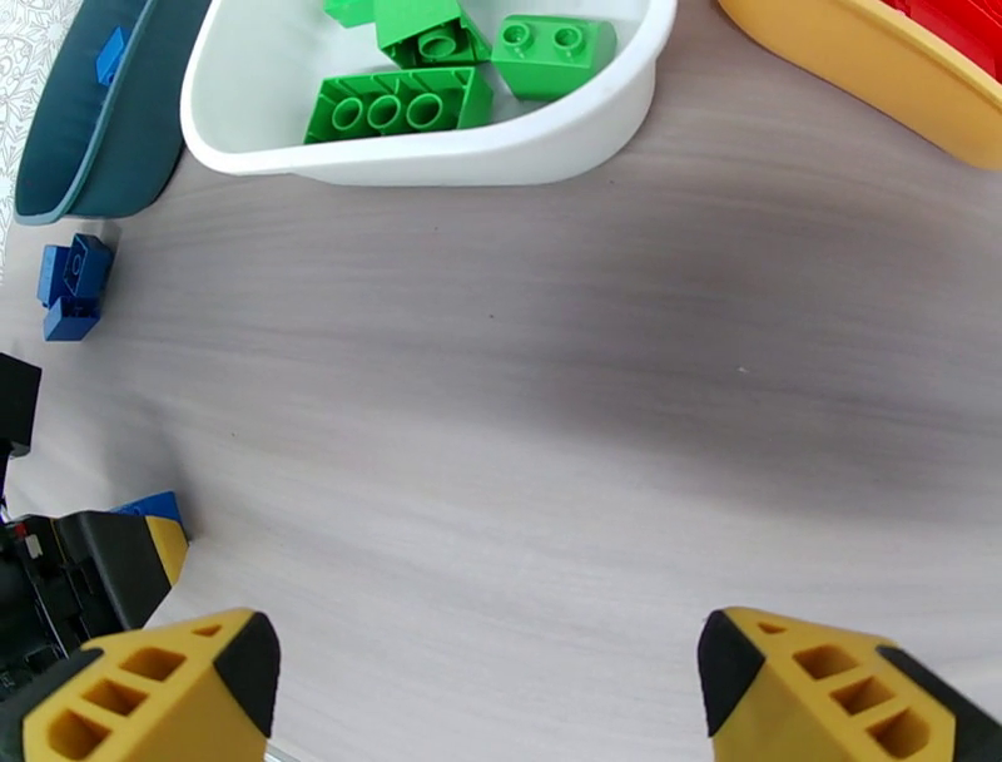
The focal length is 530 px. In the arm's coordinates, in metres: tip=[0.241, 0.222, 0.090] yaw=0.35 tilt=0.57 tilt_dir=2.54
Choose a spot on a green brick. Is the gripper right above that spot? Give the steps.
Green brick: at (422, 33)
Where the gripper would land: (591, 534)
Offset right in the picture ≈ -0.046 m
Offset up in the picture ≈ 0.167 m
Picture right, in the arm's axes = (cos(yaw), sin(yaw)) = (cos(0.35), sin(0.35)) = (0.939, 0.343)
Picture up, in the arm's axes = (-sin(yaw), cos(yaw)) = (-0.343, 0.939)
Move = offset right × picture right + offset up × picture up = -0.046 × (0.939, 0.343) + 0.167 × (-0.343, 0.939) = (-0.100, 0.141) m
Goal = tip + move = (0.241, 0.222) + (-0.100, 0.141) = (0.141, 0.363) m
Length of the move = √((-0.100)² + 0.141²) = 0.173 m
Lined up (within 0.02 m)? 0.173 ≥ 0.02, so no
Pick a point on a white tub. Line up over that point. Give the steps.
White tub: at (262, 57)
Where the gripper would land: (591, 534)
Offset right in the picture ≈ -0.113 m
Offset up in the picture ≈ 0.178 m
Picture right, in the arm's axes = (cos(yaw), sin(yaw)) = (cos(0.35), sin(0.35)) = (0.939, 0.343)
Picture up, in the arm's axes = (-sin(yaw), cos(yaw)) = (-0.343, 0.939)
Move = offset right × picture right + offset up × picture up = -0.113 × (0.939, 0.343) + 0.178 × (-0.343, 0.939) = (-0.167, 0.128) m
Goal = tip + move = (0.241, 0.222) + (-0.167, 0.128) = (0.074, 0.350) m
Length of the move = √((-0.167)² + 0.128²) = 0.210 m
Lined up to begin with (within 0.02 m)? 0.210 ≥ 0.02, so no
